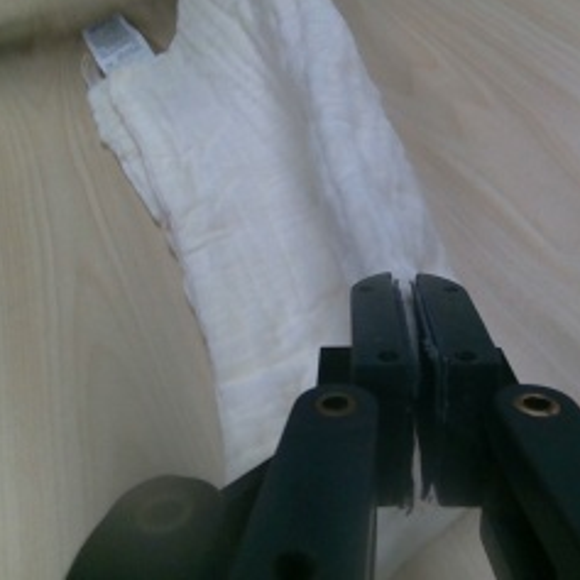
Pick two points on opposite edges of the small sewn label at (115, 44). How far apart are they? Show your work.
Real span ≈ 2.7 cm
Opposite edges: (93, 56), (137, 34)
Span in pixels = √((137 - 93)² + (56 - 34)²) = 49 px
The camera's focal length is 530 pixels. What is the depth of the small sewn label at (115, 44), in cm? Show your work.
Depth = focal length · real span / span in pixels = 530 · 2.7 / 49 = 29.2 cm
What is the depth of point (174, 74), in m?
0.267
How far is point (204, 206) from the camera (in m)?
0.221
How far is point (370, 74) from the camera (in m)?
0.265
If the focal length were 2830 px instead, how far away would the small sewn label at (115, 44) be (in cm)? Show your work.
Depth = focal length · real span / span in pixels = 2830 · 2.7 / 49 = 155.9 cm
